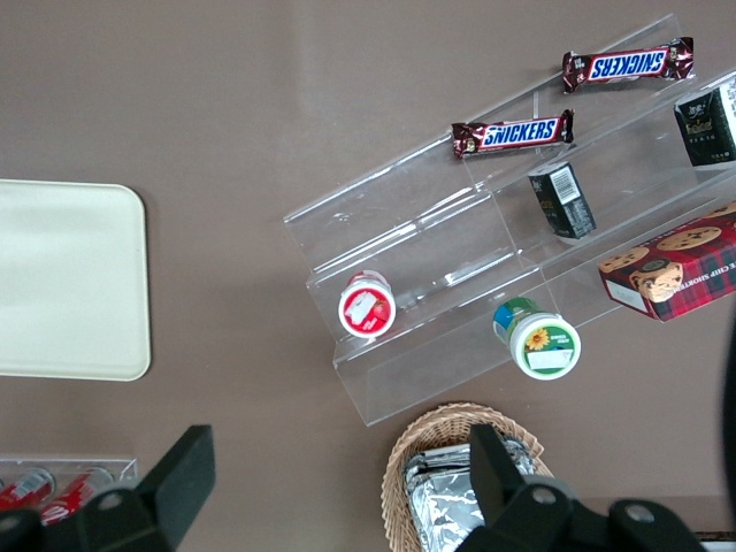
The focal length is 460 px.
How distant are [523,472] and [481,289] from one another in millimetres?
218

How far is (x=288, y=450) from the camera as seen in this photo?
62.8cm

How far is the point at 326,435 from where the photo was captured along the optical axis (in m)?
0.624

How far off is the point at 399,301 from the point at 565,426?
0.284 metres

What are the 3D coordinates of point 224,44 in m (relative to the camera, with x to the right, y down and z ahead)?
(-0.176, -0.268, 0.538)

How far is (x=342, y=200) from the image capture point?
1.847 ft

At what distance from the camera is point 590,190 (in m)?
0.559

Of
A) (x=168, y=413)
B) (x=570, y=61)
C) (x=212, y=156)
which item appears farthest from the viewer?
(x=168, y=413)

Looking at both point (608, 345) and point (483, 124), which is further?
point (608, 345)

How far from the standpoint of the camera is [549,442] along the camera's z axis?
0.623 meters

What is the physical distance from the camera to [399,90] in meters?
0.544

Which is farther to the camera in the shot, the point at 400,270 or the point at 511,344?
the point at 400,270

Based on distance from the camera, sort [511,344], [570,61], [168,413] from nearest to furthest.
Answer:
[511,344] < [570,61] < [168,413]

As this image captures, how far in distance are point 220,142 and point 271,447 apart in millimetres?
409

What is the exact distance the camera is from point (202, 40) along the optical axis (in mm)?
537

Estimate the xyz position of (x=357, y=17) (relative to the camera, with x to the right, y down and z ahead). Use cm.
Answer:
(-2.1, -29.5, 53.0)

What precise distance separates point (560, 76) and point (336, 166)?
284 mm

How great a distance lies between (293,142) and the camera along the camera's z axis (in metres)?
0.556

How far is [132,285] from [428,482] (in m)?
0.446

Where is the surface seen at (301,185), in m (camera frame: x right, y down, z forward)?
(-0.090, -0.107, 0.564)

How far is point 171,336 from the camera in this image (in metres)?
0.604

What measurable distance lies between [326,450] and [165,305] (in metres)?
0.290

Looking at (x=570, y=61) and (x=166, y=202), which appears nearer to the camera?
(x=570, y=61)
